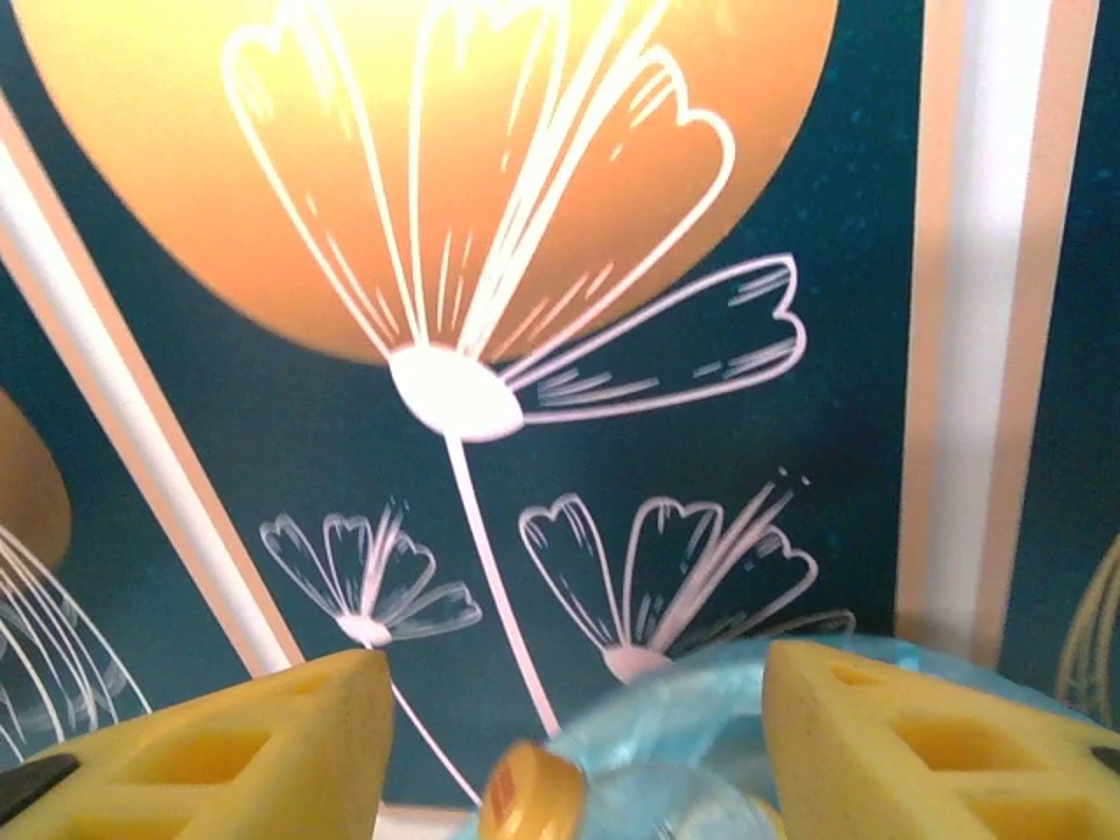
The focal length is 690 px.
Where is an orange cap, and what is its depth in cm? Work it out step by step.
Pixel: (534, 795)
Endpoints: (485, 791), (585, 791)
Apparent span = 585 - 485 = 100 px
True span: about 2.8 cm
Depth = focal length * true span / apparent span = 690 * 2.8 / 100 = 19.3 cm
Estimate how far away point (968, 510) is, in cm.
26.7
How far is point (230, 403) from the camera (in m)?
0.304
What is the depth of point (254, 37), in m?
0.224
